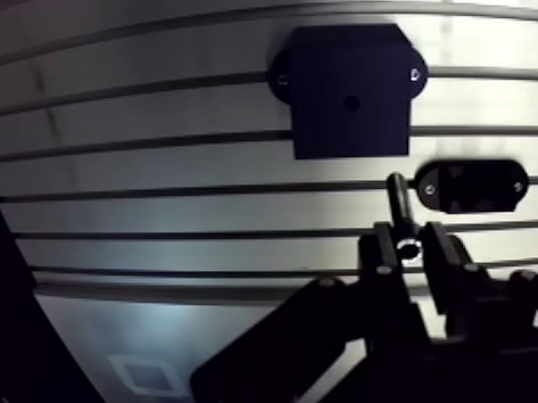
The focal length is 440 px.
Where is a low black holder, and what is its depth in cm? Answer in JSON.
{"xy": [348, 72], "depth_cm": 25.1}
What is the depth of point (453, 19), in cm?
29.5
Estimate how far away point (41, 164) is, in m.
0.362
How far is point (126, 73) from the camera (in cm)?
31.7
